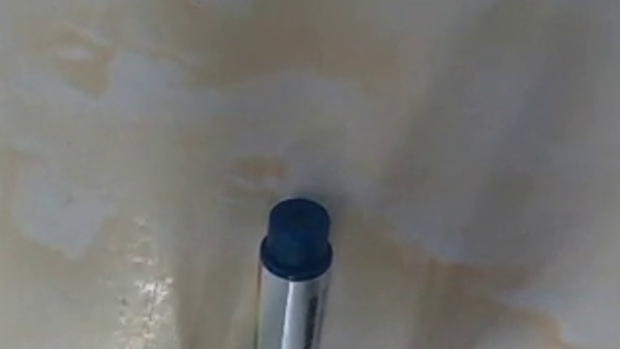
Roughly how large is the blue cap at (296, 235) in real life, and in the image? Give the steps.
True span ~ 1.2 cm
Edge pixels: (296, 200), (296, 280)
Span in the image = 280 - 200 = 80 px
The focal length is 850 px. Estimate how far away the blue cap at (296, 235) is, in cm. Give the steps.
Distance from the camera = focal length * true span / span in the image = 850 * 1.2 / 80 = 12.8 cm
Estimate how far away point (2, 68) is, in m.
0.111
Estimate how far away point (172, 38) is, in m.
0.108
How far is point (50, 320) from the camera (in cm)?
14.4
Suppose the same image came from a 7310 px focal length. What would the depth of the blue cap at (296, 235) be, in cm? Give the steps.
Distance from the camera = focal length * true span / span in the image = 7310 * 1.2 / 80 = 109.7 cm
